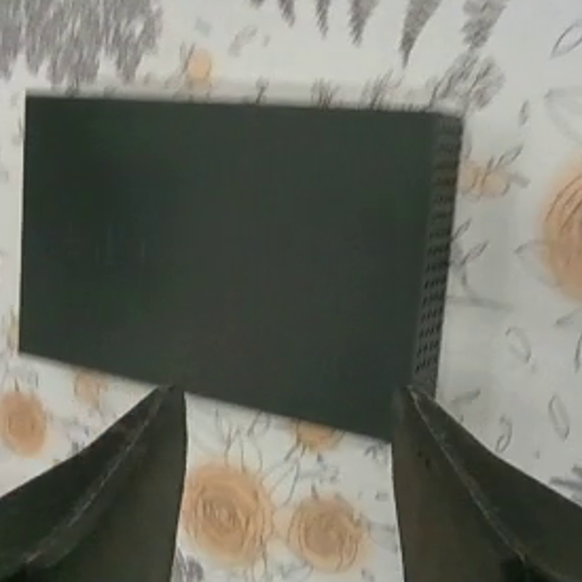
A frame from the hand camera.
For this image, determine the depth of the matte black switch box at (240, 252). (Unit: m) Approx. 0.266 meters
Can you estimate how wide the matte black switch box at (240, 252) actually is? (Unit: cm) Approx. 9.5 centimeters
